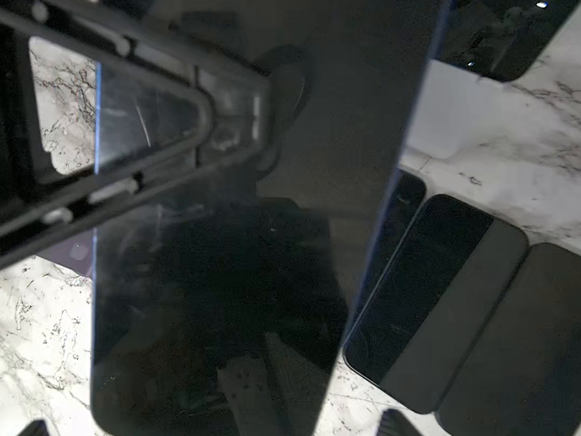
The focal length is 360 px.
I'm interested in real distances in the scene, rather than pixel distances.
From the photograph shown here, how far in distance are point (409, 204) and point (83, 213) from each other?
0.936 ft

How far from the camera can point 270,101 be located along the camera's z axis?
0.261ft

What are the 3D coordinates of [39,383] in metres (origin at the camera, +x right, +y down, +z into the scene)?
(-0.244, 0.153, 0.300)

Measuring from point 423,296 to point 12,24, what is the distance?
1.003 ft

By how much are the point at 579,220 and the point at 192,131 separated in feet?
1.10

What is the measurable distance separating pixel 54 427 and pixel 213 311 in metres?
0.33

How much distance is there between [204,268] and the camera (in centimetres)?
8.9

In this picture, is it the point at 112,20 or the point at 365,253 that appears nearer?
the point at 112,20

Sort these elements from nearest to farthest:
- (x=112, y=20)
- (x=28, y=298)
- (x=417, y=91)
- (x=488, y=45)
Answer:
(x=112, y=20), (x=417, y=91), (x=488, y=45), (x=28, y=298)

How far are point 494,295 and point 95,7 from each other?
1.041 ft

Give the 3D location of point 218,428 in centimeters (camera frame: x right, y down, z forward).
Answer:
(-2.1, 5.8, 10.3)

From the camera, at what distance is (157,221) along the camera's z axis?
0.08 metres

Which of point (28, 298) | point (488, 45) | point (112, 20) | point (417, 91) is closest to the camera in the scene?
point (112, 20)

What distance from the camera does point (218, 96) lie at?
0.08m

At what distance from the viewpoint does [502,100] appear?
349 millimetres

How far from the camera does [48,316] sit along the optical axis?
314 mm

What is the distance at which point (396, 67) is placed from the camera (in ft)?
0.28

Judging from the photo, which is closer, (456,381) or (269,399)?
(269,399)

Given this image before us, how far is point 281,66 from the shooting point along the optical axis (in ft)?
0.27

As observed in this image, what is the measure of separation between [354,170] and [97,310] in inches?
2.88

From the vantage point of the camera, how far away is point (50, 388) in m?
0.30

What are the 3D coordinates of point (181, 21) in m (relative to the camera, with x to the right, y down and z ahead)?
(-0.023, -0.038, 0.074)
